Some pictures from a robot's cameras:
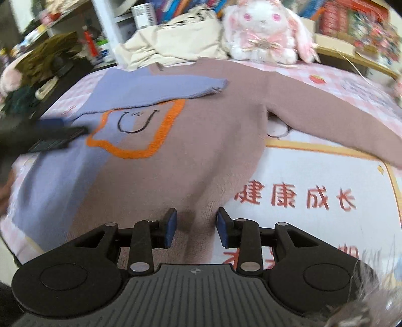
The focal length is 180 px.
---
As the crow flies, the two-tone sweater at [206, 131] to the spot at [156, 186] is ninety-three millimetres.
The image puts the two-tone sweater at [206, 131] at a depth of two hundred thirty-one millimetres.
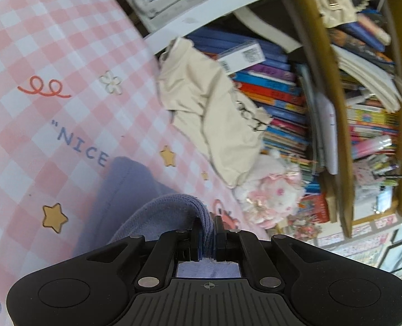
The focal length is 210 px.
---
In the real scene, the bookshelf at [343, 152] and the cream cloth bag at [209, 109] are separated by three hundred ninety-one millimetres, point to point.
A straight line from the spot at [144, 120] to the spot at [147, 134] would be twenty-four millimetres long.
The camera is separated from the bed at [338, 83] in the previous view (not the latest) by two hundred eighty-four millimetres.
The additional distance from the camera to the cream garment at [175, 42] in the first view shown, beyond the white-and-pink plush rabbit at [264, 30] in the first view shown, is one hundred nineteen millimetres.
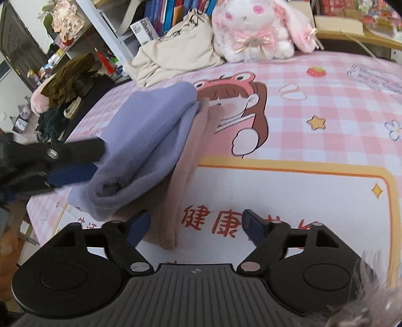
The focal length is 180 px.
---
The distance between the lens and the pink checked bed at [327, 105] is one hundred ninety-nine millimetres.
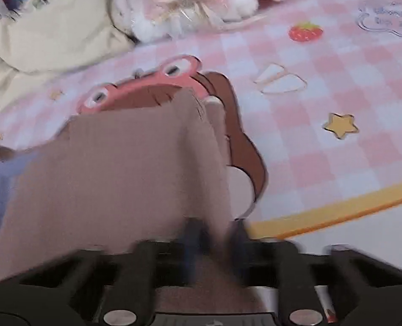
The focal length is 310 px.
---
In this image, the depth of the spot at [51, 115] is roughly three hundred forty-four millimetres.
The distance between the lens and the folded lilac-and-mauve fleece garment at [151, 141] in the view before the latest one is two hundred twelve millimetres.
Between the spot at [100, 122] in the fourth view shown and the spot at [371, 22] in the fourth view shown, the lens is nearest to the spot at [100, 122] in the fourth view shown.
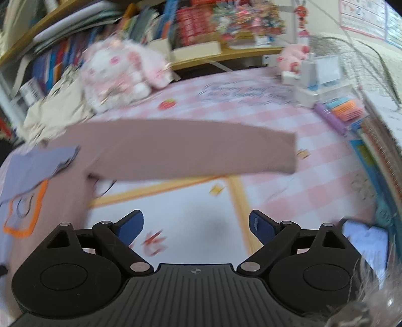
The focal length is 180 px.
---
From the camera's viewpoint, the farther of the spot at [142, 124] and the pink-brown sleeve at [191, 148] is the spot at [142, 124].
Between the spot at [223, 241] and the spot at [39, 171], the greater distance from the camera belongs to the spot at [39, 171].
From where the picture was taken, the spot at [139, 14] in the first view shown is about three hundred ninety-six millimetres away.
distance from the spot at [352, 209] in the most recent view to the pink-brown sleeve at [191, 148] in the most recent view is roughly two hundred twenty-four millimetres
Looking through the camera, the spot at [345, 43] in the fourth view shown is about two hundred seventy-four millimetres away.
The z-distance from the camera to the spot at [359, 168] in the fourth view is one hundred ninety millimetres.
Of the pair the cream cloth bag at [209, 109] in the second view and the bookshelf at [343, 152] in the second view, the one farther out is the bookshelf.
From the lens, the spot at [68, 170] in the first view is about two hundred thirty-six millimetres away.
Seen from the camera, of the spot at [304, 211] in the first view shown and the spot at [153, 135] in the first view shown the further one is the spot at [153, 135] in the first view shown.
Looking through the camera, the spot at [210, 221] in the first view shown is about one hundred forty-nine millimetres away.
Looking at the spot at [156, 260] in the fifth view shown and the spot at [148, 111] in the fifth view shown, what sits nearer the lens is the spot at [156, 260] in the fifth view shown.
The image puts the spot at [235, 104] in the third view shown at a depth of two hundred seventy-five millimetres.
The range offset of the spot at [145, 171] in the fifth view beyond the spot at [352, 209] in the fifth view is one hundred one millimetres.
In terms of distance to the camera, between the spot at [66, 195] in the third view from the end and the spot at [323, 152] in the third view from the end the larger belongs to the spot at [66, 195] in the third view from the end.
